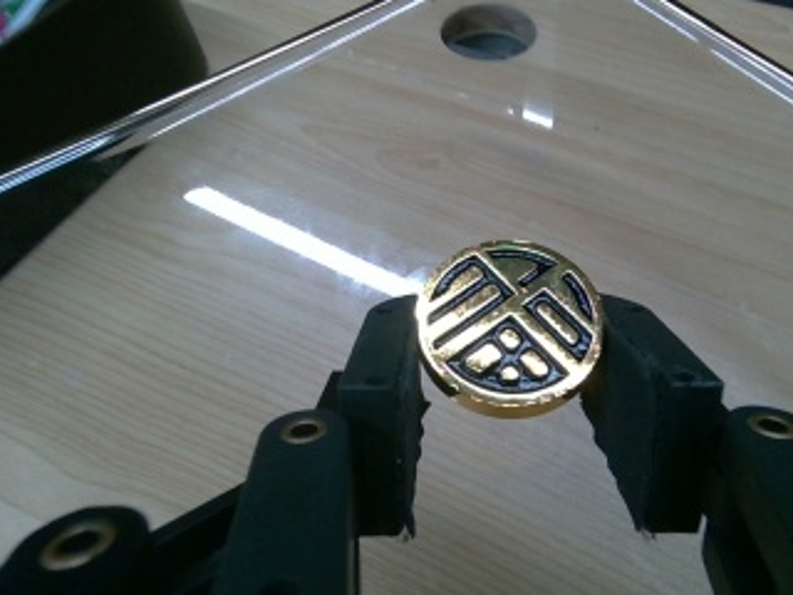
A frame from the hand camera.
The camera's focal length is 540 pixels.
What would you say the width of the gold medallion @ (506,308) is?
roughly 0.030 meters
